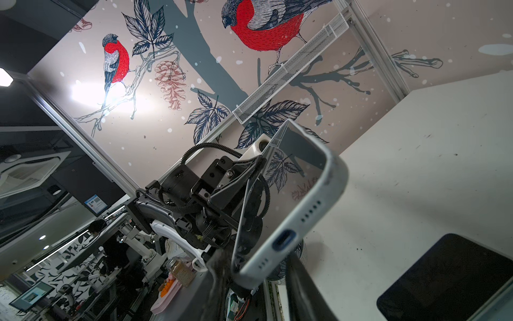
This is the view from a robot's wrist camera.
- Is the charging port at pixel (283, 240) inside 0.6 in of the manipulator's finger tips? True or false?
- false
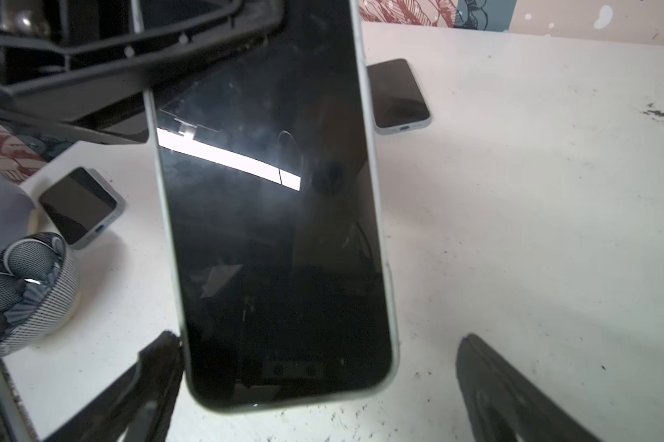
- Is the dark-screened phone at pixel (273, 203) inside 3 in of the manipulator's finger tips? True or false?
- true
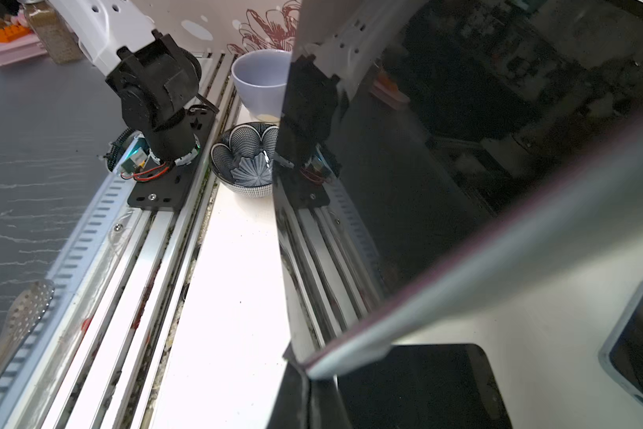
- Is the patterned bowl at pixel (246, 161) inside 20 in of the manipulator's finger tips? True or false?
- true
